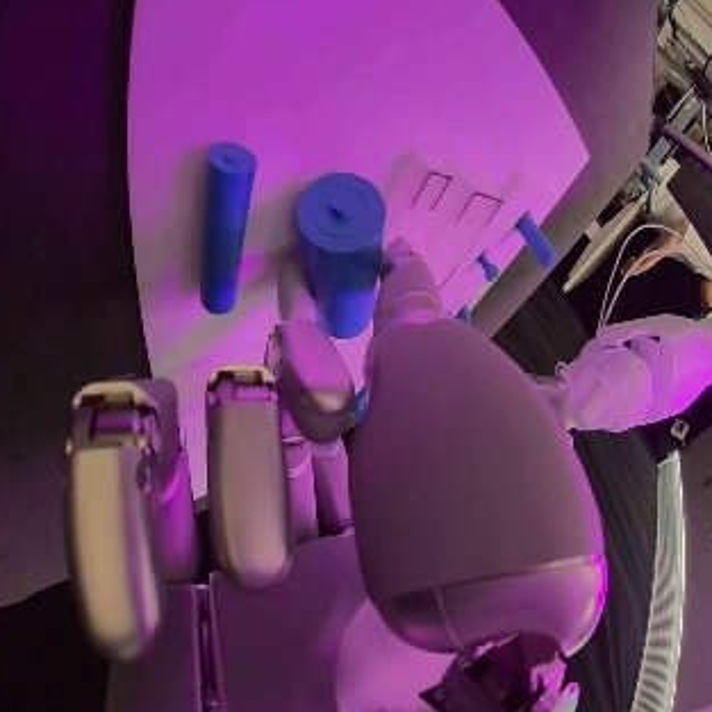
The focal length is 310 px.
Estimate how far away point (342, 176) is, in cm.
11.0
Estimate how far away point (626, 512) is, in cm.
135.2
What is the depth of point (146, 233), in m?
0.080
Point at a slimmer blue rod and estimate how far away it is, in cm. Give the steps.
Pixel: (226, 224)
Edges: (216, 313), (233, 143)
Apparent size = sqrt((233 - 216)^2 + (313 - 143)^2) = 171 px
Real size ≈ 4.8 cm
Distance from the camera = focal length * real size / apparent size = 310 * 4.8 / 171 = 8.7 cm
